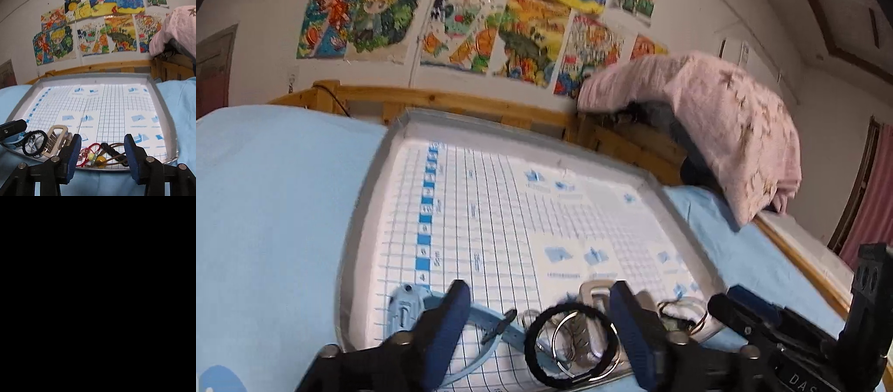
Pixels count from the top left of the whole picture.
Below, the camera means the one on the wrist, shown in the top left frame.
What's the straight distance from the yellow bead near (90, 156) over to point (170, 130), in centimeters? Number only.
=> 13.6
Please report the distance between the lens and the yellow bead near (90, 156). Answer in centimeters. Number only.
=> 15.2
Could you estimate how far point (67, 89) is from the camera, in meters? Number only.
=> 0.333
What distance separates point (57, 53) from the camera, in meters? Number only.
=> 1.086
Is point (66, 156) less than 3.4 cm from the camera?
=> nope
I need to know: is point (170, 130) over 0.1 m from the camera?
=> yep
